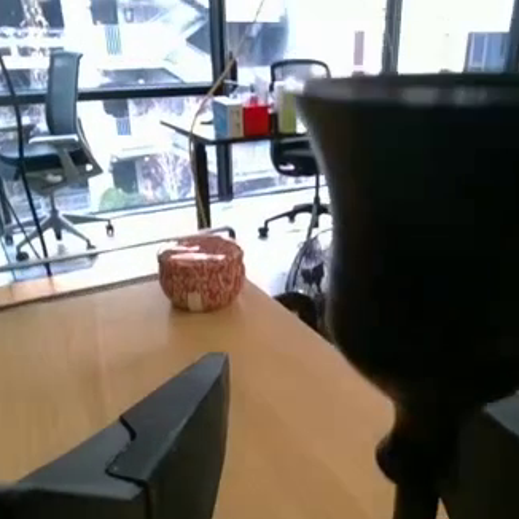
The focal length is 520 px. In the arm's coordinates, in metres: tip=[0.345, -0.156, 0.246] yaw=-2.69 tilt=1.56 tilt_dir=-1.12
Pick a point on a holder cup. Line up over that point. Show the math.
Holder cup: pixel (486, 218)
Where the gripper would land: below the image
Offset right in the image ≈ 0.013 m
Offset up in the image ≈ -0.041 m (as if seen from straight overhead; perspective puts the point's pixel above the landing spot)
Image right, in the arm's axes = (cos(yaw), sin(yaw)) = (cos(-2.69), sin(-2.69)) = (-0.900, -0.436)
Image up, in the arm's axes = (-sin(yaw), cos(yaw)) = (0.436, -0.900)
Move = offset right × image right + offset up × image up = 0.013 × (-0.900, -0.436) + (-0.041) × (0.436, -0.900) = (-0.030, 0.031) m
Goal = tip + move = (0.345, -0.156) + (-0.030, 0.031) = (0.315, -0.125) m
Distance to move = √((-0.030)² + 0.031²) = 0.043 m
Lined up already (within 0.02 m)? 0.043 ≥ 0.02, so no
